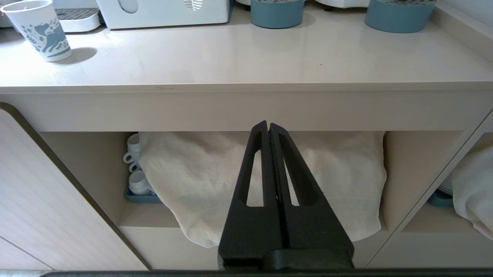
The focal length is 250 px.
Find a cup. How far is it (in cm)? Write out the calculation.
Position in the image: (31, 14)
Edge pixels: (26, 39), (56, 13)
Span in pixels = sqrt((56 - 26)^2 + (39 - 13)^2) = 40 px
True span: about 6.8 cm
Depth = focal length * true span / span in pixels = 250 * 6.8 / 40 = 42.5 cm
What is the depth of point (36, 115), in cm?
46.5
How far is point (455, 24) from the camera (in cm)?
47.0
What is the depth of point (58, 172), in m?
0.559
